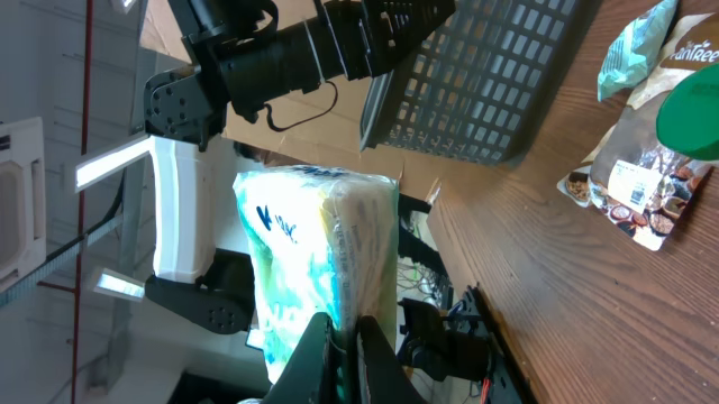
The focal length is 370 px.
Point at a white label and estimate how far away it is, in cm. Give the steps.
Location: (633, 185)
Endpoints: (611, 174), (652, 194)
Span in pixels = sqrt((652 - 611)^2 + (194 - 174)^2) = 46 px
Actual span ≈ 4.3 cm
Distance from the camera = focal length * actual span / span in pixels = 370 * 4.3 / 46 = 34.6 cm
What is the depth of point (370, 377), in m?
0.06
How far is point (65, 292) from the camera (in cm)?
353.5
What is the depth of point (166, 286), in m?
0.43
